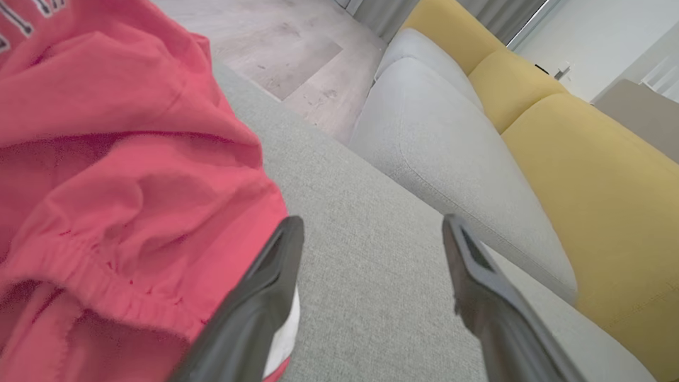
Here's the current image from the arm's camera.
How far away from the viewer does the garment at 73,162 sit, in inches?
around 5.7 inches

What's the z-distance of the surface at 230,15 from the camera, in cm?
around 155.4 centimetres

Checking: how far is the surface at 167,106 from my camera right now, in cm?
around 15.9 centimetres

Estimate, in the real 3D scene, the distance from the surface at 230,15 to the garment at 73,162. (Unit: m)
around 1.641 metres

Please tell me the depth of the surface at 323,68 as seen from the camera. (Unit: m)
around 1.779 metres

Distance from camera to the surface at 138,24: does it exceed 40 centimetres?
no

